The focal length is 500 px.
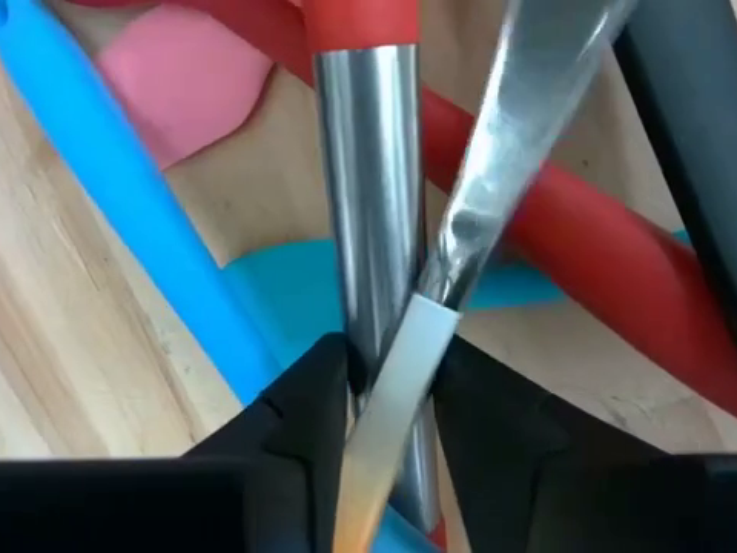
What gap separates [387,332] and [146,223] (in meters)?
0.080

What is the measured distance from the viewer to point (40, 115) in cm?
13.7

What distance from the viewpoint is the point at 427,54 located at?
0.118 m

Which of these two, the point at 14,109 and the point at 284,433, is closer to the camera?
the point at 284,433

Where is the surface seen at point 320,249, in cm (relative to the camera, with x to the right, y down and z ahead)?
(-1.3, -0.7, 13.2)

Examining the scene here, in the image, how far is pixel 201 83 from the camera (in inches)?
5.16

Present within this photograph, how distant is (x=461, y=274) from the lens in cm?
8.7

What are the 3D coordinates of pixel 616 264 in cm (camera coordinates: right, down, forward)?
(4.6, -0.2, 9.4)

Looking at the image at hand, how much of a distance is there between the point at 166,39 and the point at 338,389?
0.352 ft

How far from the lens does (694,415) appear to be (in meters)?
0.119

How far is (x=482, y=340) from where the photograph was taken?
0.128 metres

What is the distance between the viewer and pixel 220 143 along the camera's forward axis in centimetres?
13.7

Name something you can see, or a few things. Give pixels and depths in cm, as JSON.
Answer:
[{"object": "flat metal strip", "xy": [399, 369], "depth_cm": 9.0}]

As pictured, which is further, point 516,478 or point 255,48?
point 255,48

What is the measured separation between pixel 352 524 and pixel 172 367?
0.087 metres

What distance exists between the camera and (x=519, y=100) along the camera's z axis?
8.0 centimetres

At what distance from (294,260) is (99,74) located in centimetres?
7.8

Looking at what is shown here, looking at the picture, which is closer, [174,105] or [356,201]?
[356,201]
